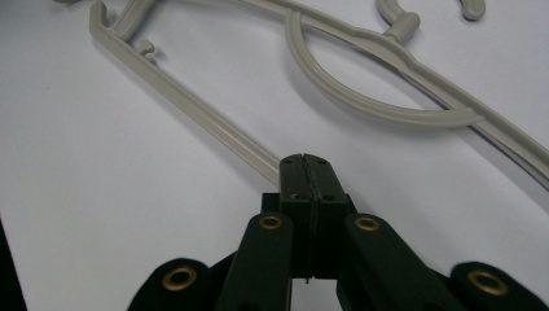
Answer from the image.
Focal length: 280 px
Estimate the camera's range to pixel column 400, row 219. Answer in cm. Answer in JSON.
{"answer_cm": 13.1}
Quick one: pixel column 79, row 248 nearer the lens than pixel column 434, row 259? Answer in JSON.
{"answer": false}
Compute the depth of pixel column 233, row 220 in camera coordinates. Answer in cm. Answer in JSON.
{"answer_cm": 13.7}
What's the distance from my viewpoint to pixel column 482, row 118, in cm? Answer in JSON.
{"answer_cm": 13.5}
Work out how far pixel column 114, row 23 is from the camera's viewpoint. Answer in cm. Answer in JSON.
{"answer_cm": 20.3}
